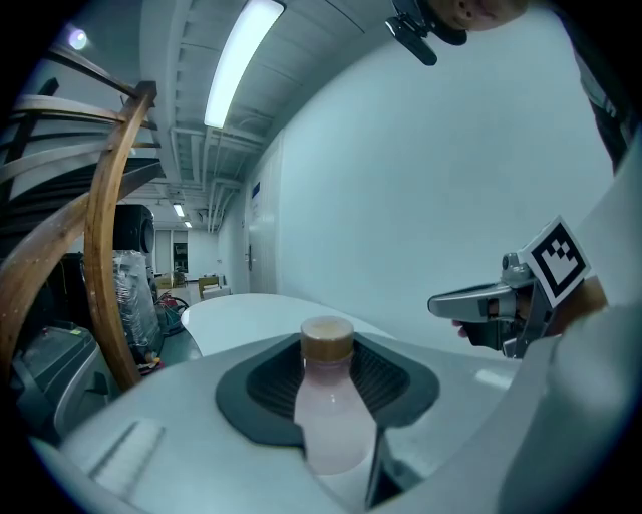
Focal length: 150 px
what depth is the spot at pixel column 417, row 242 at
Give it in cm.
around 41.2 cm

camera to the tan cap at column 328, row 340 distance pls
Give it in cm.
around 7.7 cm

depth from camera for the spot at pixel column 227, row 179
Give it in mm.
around 1910 mm

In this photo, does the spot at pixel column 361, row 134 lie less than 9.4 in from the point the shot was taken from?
no

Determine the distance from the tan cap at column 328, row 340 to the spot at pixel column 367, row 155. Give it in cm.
around 65.2 cm

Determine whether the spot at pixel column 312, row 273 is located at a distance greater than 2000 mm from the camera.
no

